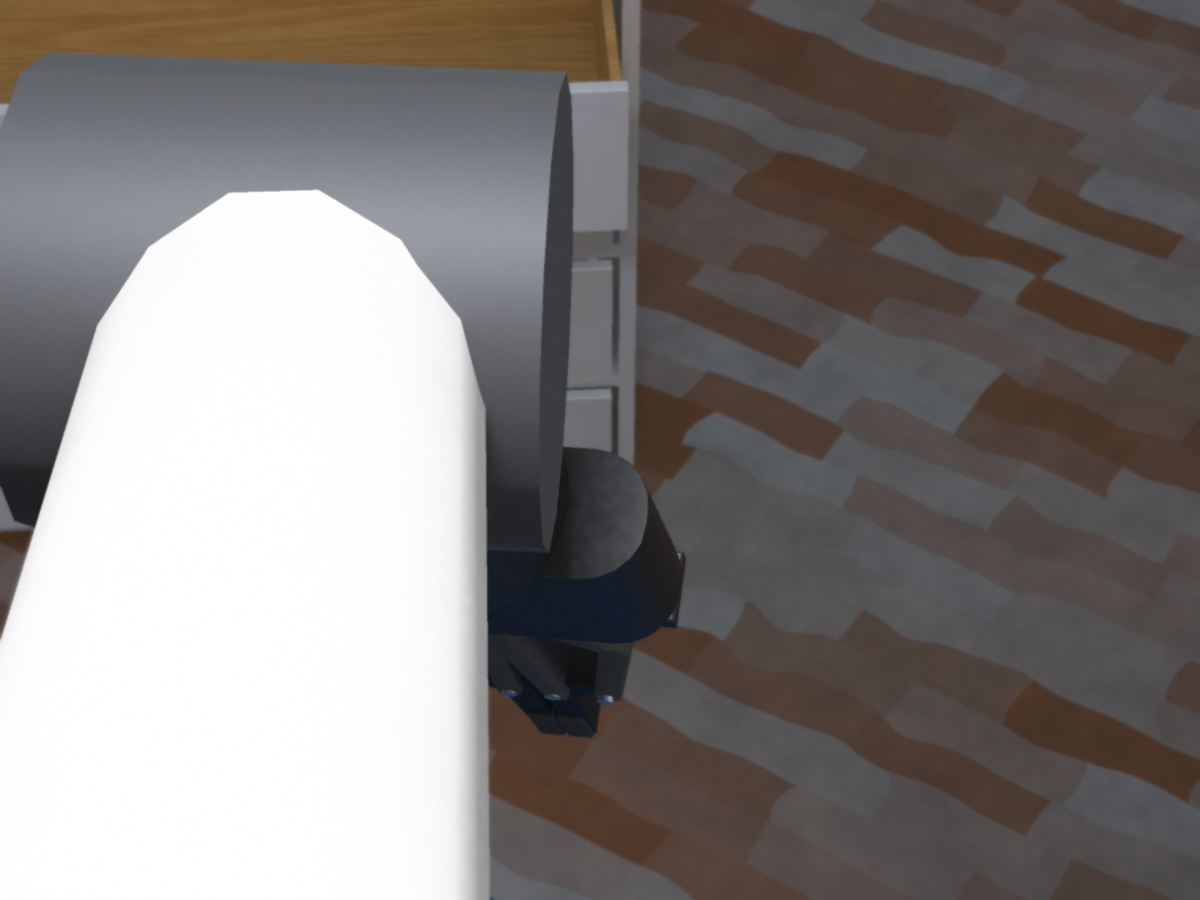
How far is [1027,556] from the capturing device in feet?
7.903

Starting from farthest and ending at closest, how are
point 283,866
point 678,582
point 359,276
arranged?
point 678,582, point 359,276, point 283,866

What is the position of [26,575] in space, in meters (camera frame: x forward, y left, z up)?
(0.390, 0.085, -0.019)

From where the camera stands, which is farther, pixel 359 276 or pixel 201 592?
pixel 359 276

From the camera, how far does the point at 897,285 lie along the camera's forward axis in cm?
267.9

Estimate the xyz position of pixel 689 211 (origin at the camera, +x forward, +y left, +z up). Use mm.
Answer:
(2764, -94, 250)

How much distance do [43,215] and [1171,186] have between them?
2435 millimetres

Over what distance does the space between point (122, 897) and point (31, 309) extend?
206 millimetres

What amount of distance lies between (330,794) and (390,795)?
1.1 centimetres

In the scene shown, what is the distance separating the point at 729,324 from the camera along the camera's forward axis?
2636 mm

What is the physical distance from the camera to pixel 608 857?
216.5 centimetres

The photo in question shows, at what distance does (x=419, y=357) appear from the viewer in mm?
440

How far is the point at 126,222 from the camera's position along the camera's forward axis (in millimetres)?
476

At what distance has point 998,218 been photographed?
275.6cm

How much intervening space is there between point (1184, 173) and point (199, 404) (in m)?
2.522

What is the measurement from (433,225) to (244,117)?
4.3cm

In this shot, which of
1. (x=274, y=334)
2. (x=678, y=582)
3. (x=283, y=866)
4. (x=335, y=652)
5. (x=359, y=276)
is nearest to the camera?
(x=283, y=866)

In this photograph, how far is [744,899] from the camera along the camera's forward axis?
84.06 inches

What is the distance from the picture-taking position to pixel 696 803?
2.205 metres

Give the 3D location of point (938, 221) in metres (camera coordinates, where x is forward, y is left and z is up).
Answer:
(2.753, -0.353, 0.239)

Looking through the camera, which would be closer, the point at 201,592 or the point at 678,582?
the point at 201,592

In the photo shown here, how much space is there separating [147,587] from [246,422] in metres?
0.049

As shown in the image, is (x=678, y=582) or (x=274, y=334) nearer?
(x=274, y=334)
